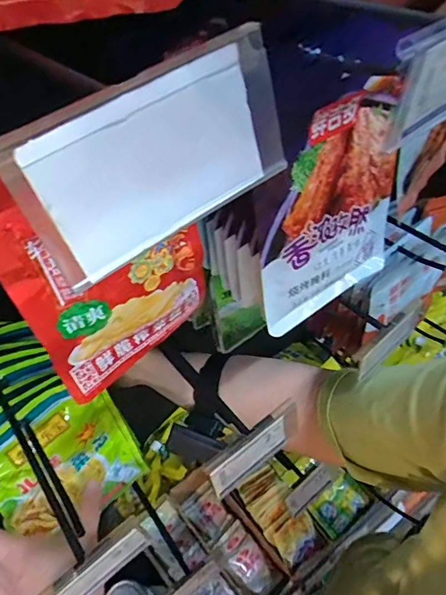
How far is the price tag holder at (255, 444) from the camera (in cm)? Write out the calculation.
Opposite edges: (210, 482), (293, 413)
Actual span: about 7.7 cm
Span in pixels = sqrt((293 - 210)^2 + (482 - 413)^2) = 108 px
Focal length: about 430 px
Depth = focal length * actual span / span in pixels = 430 * 7.7 / 108 = 30.7 cm
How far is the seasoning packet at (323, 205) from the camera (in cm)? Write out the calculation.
Opposite edges: (396, 75), (272, 335)
Actual span: about 19.5 cm
Span in pixels = sqrt((396 - 272)^2 + (335 - 75)^2) = 288 px
Depth = focal length * actual span / span in pixels = 430 * 19.5 / 288 = 29.1 cm
